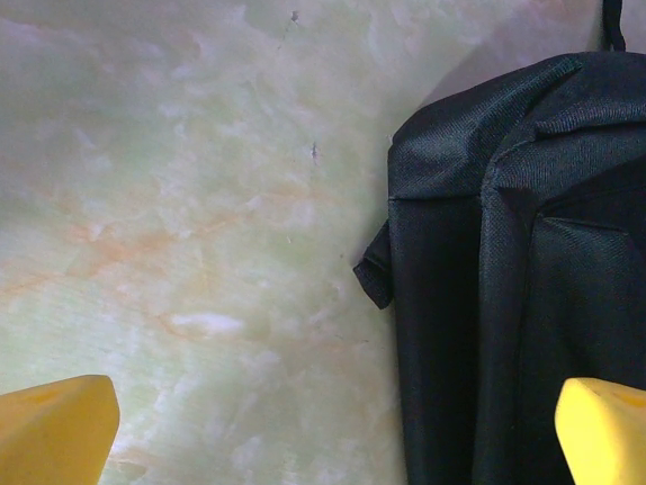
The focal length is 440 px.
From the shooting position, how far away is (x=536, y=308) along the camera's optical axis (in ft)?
0.629

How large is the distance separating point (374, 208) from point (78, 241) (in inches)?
5.22

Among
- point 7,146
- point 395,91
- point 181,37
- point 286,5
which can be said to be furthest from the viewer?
point 395,91

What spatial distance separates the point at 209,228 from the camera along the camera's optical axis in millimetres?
184

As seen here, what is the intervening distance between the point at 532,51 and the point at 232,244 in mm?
235

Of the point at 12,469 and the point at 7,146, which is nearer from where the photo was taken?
the point at 12,469

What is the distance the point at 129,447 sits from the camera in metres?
0.173

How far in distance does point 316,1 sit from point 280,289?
0.134 m

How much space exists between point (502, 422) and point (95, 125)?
205 mm

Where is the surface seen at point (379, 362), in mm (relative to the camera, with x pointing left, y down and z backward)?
(-30, 63, -232)

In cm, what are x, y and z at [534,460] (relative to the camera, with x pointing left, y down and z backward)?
(-9.8, 10.2, -20.4)

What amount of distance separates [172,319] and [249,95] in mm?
99

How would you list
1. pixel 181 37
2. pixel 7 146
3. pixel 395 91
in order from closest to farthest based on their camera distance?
pixel 7 146 < pixel 181 37 < pixel 395 91

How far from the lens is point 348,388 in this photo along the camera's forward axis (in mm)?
223

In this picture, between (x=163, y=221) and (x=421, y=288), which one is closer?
(x=163, y=221)

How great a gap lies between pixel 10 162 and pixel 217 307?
0.296ft

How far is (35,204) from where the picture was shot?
0.153 m

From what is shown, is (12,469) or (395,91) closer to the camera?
(12,469)

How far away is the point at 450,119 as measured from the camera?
0.193m

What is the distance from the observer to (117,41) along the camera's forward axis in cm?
16.2

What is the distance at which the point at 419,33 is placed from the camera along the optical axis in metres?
0.234

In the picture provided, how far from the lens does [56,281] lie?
6.19 inches

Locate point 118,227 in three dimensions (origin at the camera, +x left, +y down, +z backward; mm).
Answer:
(76, -6, -166)
